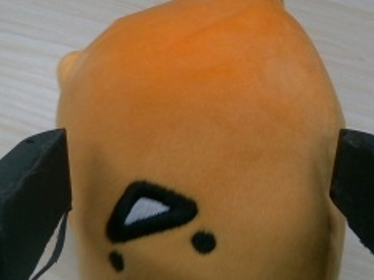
Where along the depth axis is the orange plush at (201, 131), counting from the camera (mm)?
Answer:
98 millimeters
Quick one: depth of the surface at (228, 258) (mm)?
Answer:
92 millimeters
Now find how far the surface at (22, 258) is from the surface at (253, 89). Answer in mm.
Answer:
72 millimeters
Between the orange plush at (201, 131) and the surface at (229, 191), how far is it (mm)?
Answer:
18 millimeters
